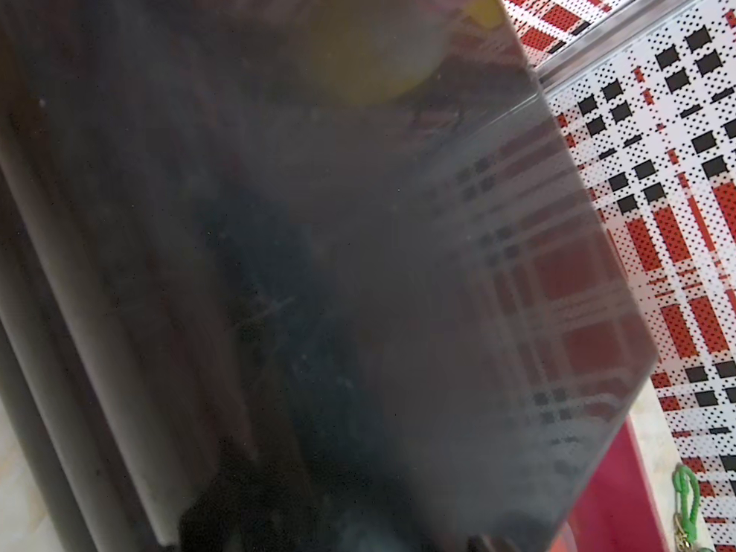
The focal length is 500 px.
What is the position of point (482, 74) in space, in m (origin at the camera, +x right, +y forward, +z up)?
(0.040, 0.184, 0.067)

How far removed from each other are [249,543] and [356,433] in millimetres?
25

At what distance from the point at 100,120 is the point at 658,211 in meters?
0.730

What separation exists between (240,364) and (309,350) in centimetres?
1.4

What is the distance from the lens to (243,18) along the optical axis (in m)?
0.115

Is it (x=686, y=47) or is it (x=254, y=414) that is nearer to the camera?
(x=254, y=414)

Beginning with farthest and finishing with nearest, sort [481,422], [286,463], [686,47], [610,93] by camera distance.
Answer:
[610,93], [686,47], [481,422], [286,463]

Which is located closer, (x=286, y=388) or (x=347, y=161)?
(x=286, y=388)

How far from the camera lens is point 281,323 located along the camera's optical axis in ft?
0.297

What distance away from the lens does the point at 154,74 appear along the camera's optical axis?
0.095m

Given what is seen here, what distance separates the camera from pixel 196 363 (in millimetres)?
81

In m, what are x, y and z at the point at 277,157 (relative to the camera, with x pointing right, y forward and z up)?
(-0.020, 0.108, 0.024)

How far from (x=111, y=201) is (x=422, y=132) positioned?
0.090 metres

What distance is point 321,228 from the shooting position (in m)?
0.109

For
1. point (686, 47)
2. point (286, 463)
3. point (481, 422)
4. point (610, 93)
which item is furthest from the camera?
point (610, 93)

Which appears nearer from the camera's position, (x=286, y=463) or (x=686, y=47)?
(x=286, y=463)

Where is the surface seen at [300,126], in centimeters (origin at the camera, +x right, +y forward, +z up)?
(-1.6, 11.6, 3.2)

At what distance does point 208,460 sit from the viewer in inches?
3.10

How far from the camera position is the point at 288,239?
0.101 m

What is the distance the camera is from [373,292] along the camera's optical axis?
0.370 ft

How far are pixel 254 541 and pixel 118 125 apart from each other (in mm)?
73

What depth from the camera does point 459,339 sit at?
0.420 feet

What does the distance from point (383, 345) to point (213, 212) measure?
0.143 ft
